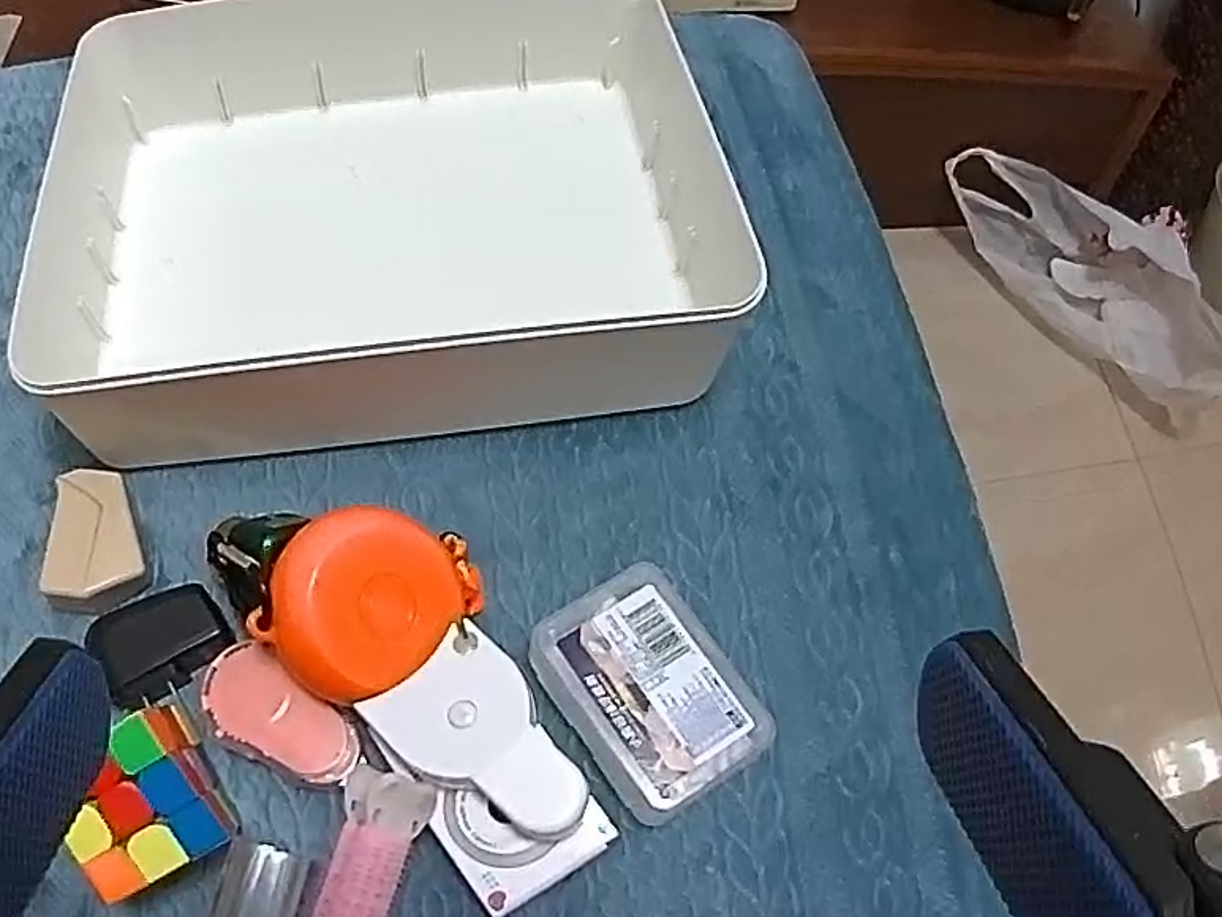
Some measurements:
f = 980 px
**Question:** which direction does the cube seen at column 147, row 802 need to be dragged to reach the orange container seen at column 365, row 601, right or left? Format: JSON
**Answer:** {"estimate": "right"}

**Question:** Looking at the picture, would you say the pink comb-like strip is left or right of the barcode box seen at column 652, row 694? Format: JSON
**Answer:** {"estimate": "left"}

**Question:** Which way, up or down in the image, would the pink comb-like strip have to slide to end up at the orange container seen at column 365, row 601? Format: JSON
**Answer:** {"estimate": "up"}

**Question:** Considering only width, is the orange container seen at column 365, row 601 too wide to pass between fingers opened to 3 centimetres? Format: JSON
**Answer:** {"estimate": true}

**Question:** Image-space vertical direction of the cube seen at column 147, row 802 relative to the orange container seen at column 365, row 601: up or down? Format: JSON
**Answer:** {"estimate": "down"}

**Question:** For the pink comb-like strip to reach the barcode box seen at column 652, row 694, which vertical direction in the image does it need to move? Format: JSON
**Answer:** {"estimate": "up"}

